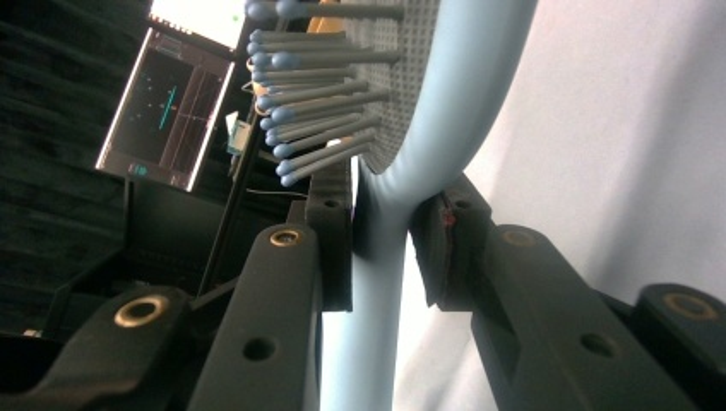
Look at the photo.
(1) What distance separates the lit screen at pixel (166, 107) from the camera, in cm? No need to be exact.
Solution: 150 cm
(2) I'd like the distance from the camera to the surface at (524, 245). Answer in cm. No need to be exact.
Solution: 7 cm
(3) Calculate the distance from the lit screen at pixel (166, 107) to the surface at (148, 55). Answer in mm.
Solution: 208 mm
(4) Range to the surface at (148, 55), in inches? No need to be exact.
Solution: 58 in
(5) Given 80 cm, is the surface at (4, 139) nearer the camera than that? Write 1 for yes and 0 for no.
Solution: 0
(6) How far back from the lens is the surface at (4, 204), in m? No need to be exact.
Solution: 1.69 m
